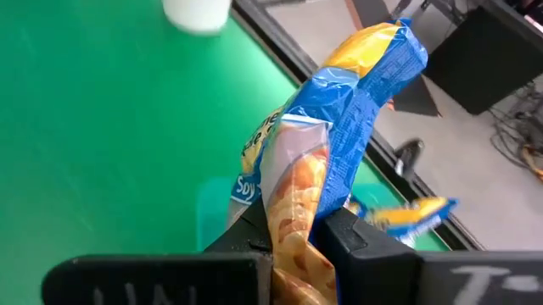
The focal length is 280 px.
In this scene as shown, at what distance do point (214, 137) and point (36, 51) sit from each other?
211mm

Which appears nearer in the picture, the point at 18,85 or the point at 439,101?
the point at 18,85

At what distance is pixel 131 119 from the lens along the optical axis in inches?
11.57

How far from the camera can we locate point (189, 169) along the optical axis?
28.7 cm

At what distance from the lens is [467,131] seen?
2049 mm

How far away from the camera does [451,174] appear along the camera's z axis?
1.75m

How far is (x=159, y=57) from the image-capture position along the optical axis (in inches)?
13.72

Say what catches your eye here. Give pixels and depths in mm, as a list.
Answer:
- blue-and-yellow noodle packet (340,127): 84 mm

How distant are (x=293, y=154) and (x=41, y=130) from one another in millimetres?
290

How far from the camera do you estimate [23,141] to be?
24.8 cm

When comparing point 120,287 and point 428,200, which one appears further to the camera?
point 428,200

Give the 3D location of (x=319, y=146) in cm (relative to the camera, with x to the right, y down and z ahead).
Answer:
(1.3, -0.1, 7.3)

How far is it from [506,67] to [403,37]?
243.3 centimetres

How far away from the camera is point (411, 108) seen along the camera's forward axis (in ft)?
6.45

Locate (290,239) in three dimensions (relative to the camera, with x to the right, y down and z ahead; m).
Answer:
(0.005, 0.020, 0.063)

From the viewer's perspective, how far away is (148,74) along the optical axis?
1.082 ft

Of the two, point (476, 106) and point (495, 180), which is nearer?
point (495, 180)

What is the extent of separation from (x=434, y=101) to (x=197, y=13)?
2.22 metres
